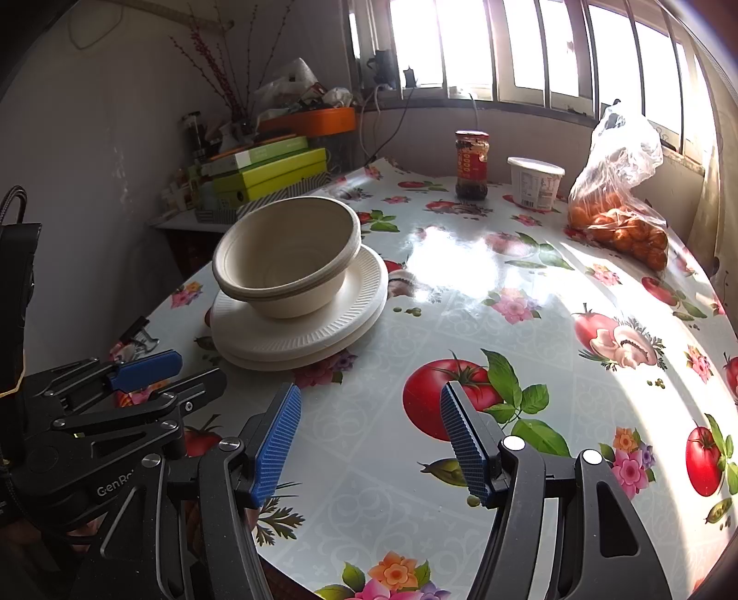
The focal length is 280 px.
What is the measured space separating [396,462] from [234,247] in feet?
0.747

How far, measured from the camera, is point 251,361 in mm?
207

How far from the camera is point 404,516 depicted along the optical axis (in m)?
0.122

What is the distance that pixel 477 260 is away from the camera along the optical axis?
1.029ft

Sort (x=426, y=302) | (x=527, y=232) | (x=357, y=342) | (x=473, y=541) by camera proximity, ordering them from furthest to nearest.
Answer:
1. (x=527, y=232)
2. (x=426, y=302)
3. (x=357, y=342)
4. (x=473, y=541)

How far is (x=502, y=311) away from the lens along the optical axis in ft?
0.788

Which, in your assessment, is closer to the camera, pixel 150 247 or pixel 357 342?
pixel 357 342

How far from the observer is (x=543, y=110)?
1.558 ft

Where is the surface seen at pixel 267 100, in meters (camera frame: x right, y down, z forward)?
(-0.308, -0.647, 0.641)

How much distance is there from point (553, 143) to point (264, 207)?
0.702 meters

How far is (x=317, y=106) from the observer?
629mm

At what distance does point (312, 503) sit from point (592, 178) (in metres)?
0.554

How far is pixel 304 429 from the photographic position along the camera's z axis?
0.172 meters

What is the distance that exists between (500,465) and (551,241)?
388 mm

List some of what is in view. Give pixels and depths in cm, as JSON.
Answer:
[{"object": "stacked bowls", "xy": [286, 259], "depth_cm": 27.4}]

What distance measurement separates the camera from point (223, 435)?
17.0cm

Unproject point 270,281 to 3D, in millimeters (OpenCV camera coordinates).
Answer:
(-95, -31, 263)
